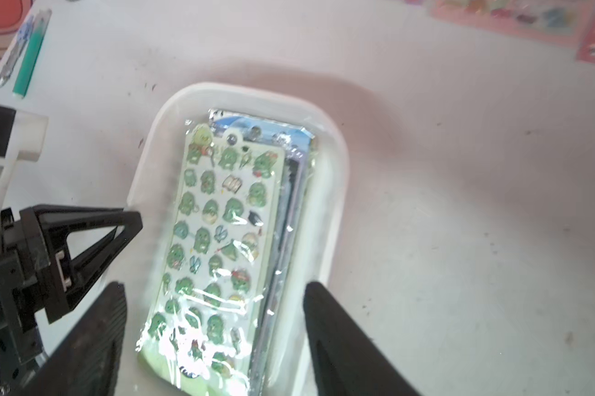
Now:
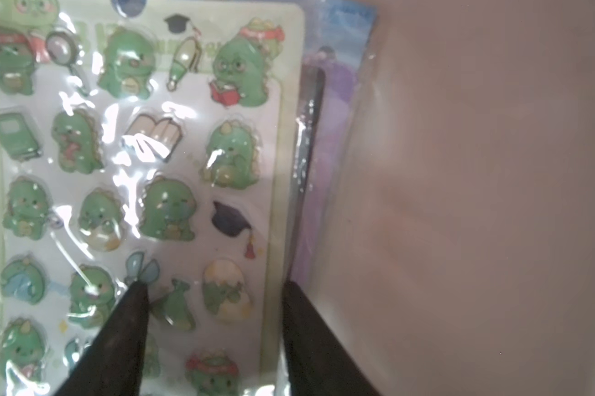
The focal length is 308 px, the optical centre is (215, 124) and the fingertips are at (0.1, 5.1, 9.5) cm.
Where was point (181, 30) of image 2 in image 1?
[246, 151]
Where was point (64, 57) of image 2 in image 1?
[209, 154]
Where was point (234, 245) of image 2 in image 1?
[255, 227]
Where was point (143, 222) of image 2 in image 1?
[225, 214]
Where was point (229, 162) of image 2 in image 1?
[256, 196]
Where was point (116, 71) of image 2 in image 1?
[224, 160]
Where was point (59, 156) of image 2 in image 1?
[201, 186]
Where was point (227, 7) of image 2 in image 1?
[260, 146]
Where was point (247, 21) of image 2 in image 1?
[266, 151]
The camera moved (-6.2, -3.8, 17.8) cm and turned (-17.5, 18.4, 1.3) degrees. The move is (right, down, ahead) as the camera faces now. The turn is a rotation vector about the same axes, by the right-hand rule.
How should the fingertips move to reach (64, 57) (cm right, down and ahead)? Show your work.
In image 1: (209, 154)
Lens distortion: small, but non-square pixels can throw off triangulation
Estimated depth ≈ 9.3 cm
Right of the camera = (x − centre x) × depth / focal length = (64 − 215) × 9.3 / 308 = -4.6 cm
Down from the camera = (y − centre y) × depth / focal length = (57 − 124) × 9.3 / 308 = -2.0 cm
Offset = (right, down, depth) − fingertips = (-4.6, -2.0, 9.3) − (0.1, 5.1, 9.5) = (-4.7, -7.1, -0.2) cm
Would closing now pinch that exact spot? no
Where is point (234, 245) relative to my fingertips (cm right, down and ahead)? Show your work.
In image 1: (255, 227)
Lens distortion: small, but non-square pixels can throw off triangulation
Estimated depth ≈ 9.8 cm
Right of the camera ≈ 0.6 cm
Down from the camera ≈ 3.6 cm
Offset = (right, down, depth) − fingertips = (0.6, 3.6, 9.8) − (0.1, 5.1, 9.5) = (0.5, -1.5, 0.3) cm
Would closing now pinch that exact spot? maybe
